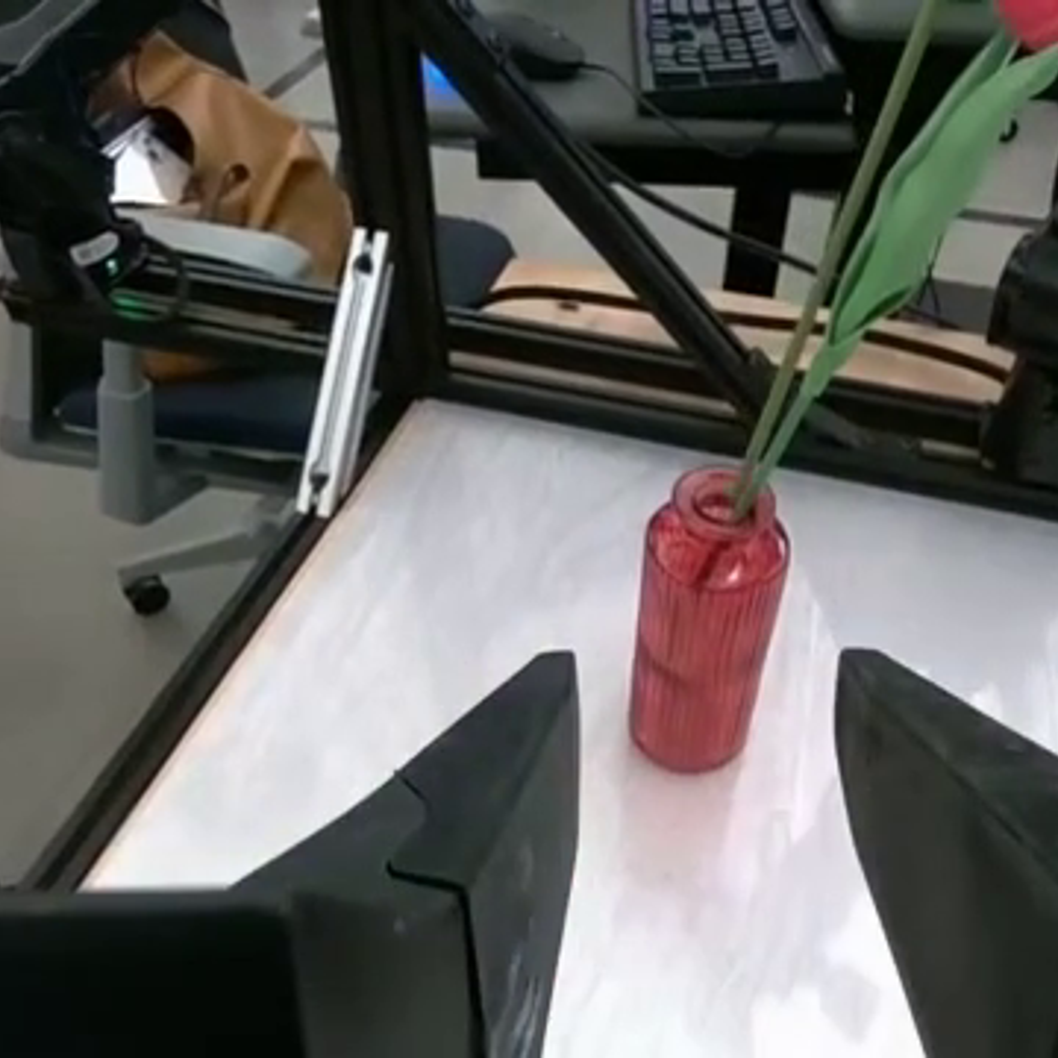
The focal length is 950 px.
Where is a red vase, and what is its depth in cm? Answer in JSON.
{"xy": [712, 556], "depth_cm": 32.8}
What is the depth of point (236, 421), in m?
1.014
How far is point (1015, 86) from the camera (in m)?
0.206
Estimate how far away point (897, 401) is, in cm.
56.3
